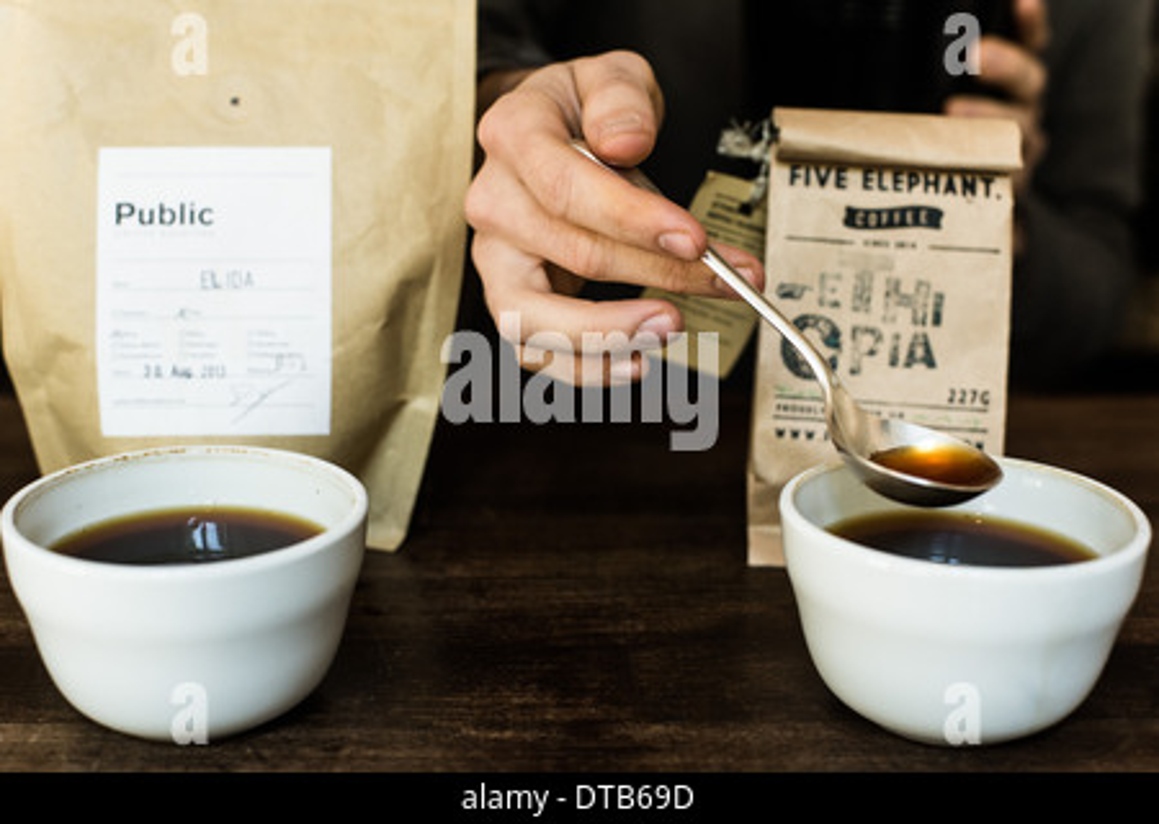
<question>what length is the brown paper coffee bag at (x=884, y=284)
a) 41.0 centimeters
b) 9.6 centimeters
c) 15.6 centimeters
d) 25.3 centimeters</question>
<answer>c</answer>
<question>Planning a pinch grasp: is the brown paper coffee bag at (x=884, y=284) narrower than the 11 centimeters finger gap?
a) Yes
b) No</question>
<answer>a</answer>
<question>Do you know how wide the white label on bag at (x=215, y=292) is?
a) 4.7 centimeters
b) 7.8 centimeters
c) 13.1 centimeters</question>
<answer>b</answer>
